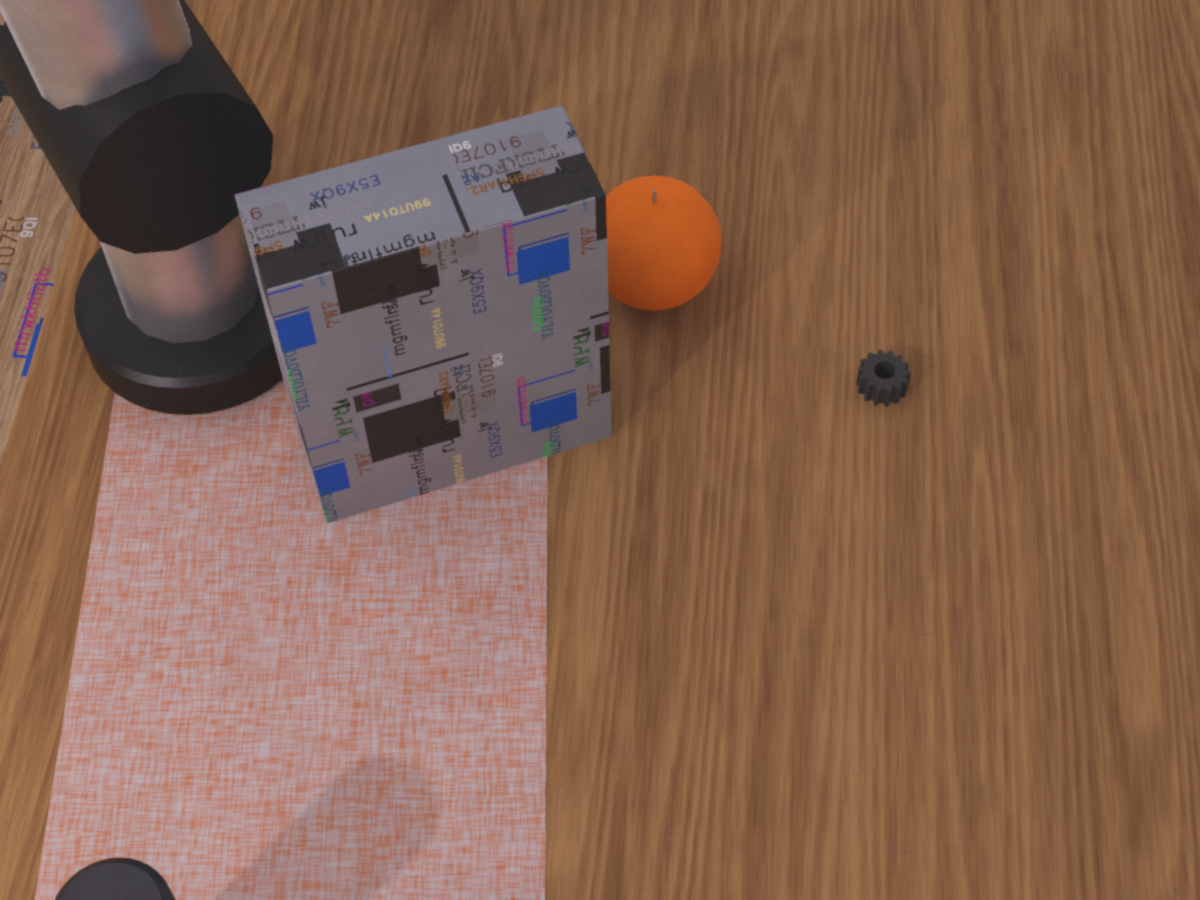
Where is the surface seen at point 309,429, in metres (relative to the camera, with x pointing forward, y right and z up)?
(1.002, -0.151, 0.011)

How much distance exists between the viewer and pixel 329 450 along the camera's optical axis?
1022 millimetres

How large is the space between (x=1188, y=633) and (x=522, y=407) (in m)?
0.378

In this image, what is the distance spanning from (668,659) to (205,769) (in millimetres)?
249

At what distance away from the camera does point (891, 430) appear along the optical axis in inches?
43.59

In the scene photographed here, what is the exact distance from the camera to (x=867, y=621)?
3.408ft

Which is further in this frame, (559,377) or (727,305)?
(727,305)

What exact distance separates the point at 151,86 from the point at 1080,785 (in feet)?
1.910

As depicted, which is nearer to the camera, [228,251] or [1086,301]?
[228,251]

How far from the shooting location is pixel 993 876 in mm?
958

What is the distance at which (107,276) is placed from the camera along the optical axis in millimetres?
1135

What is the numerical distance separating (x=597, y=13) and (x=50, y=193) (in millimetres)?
1099

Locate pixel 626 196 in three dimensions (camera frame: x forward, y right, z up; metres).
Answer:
(1.116, 0.015, 0.147)

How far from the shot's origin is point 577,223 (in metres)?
0.942

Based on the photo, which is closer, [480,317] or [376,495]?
[480,317]

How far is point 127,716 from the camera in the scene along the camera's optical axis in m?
1.014

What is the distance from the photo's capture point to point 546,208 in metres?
0.928
